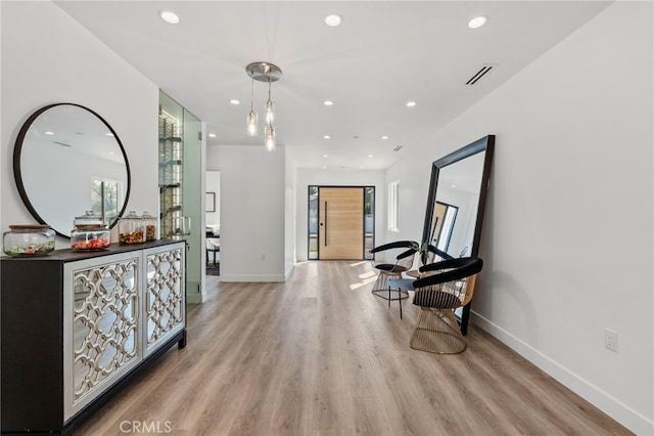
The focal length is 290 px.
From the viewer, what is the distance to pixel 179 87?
117 inches

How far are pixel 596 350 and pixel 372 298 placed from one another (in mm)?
2767

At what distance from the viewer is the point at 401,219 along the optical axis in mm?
6410

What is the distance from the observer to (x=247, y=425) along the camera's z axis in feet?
5.63

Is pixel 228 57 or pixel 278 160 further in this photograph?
pixel 278 160

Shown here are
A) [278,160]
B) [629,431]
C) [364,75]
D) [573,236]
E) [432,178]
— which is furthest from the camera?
[278,160]

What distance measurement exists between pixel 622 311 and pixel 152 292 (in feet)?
10.3

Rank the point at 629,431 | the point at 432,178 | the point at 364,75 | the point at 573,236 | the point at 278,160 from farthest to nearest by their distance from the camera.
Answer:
1. the point at 278,160
2. the point at 432,178
3. the point at 364,75
4. the point at 573,236
5. the point at 629,431

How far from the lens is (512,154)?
8.93 ft

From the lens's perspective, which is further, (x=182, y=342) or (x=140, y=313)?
(x=182, y=342)

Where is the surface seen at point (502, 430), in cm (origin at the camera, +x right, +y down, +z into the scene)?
(102, 123, 168)

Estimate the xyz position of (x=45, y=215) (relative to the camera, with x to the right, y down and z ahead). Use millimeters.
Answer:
(-1738, -16, 1792)

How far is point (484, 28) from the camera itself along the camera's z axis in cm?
200

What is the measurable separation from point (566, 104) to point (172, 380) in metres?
3.57

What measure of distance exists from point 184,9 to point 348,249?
22.4 ft

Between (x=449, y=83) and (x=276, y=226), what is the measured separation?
3552mm

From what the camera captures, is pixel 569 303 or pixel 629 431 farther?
pixel 569 303

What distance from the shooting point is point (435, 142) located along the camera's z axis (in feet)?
14.8

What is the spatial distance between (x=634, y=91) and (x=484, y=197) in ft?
4.67

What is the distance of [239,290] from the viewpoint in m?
4.79

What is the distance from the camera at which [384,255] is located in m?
8.01

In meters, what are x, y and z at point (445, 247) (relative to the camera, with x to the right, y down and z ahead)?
(1.56, 0.38, 3.83)

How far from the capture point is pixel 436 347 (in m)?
2.73
